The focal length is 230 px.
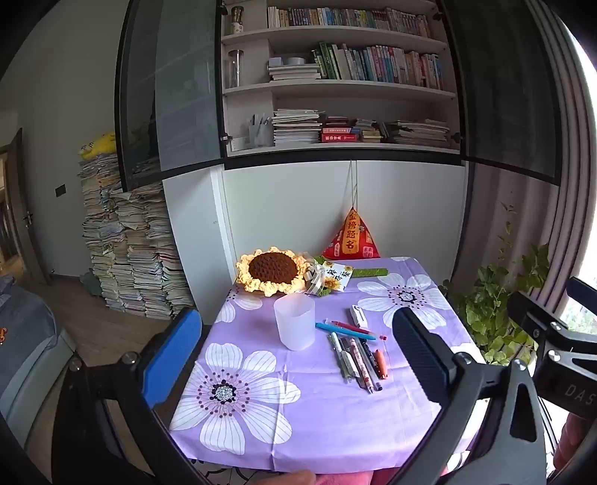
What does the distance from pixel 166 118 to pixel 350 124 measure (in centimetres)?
80.1

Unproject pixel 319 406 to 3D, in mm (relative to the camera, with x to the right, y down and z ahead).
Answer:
(32, 265, 305)

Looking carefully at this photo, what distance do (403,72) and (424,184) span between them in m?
0.554

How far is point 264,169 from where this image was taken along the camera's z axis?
2.739 ft

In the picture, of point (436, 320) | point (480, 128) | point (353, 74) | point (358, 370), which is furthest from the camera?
point (353, 74)

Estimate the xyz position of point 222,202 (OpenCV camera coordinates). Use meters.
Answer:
(-0.313, -0.169, 0.883)

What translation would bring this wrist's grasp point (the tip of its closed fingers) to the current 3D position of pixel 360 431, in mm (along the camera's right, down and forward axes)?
(92, 250, 122)

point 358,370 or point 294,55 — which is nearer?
point 358,370

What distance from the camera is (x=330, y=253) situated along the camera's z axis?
836 millimetres

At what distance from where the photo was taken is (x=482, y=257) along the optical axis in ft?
2.607

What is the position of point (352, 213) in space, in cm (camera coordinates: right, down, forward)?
(19.6, -11.2, 83.2)

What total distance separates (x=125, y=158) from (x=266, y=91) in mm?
662

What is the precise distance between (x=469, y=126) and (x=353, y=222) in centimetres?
71.1

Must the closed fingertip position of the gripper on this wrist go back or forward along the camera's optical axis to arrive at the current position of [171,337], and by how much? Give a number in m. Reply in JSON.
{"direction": "back", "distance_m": 0.049}

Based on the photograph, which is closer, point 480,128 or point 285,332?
point 285,332

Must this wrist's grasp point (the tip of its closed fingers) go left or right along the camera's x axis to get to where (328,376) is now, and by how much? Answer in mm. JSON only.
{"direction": "right", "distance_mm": 52}

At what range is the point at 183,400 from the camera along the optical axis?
0.300m

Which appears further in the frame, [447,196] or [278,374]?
[447,196]

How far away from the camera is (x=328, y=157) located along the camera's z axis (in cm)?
82.7

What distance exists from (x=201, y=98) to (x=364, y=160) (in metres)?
0.684

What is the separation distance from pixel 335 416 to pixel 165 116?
3.448 feet

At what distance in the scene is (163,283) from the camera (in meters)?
1.107

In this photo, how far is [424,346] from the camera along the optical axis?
0.076 meters

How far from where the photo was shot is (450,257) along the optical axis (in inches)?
38.29

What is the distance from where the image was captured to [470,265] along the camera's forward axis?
0.889 m

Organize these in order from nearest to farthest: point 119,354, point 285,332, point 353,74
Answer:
point 285,332 < point 353,74 < point 119,354

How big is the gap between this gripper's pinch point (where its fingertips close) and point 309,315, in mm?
292
